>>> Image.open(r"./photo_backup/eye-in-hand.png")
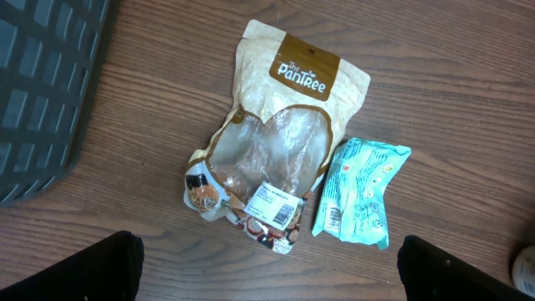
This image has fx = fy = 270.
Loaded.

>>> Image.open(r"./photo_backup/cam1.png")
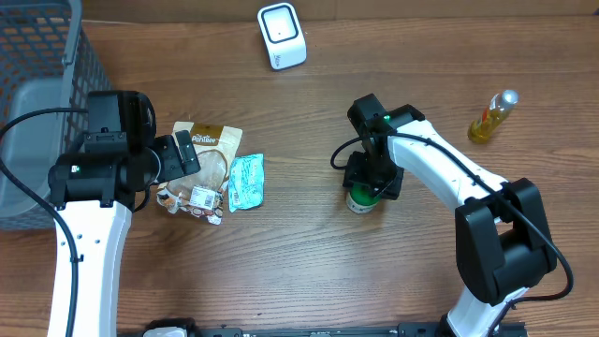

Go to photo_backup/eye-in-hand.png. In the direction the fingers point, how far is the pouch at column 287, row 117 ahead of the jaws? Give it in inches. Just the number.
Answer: 7.7
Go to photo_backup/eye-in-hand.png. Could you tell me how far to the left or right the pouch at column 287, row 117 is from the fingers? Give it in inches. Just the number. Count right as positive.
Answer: +0.8
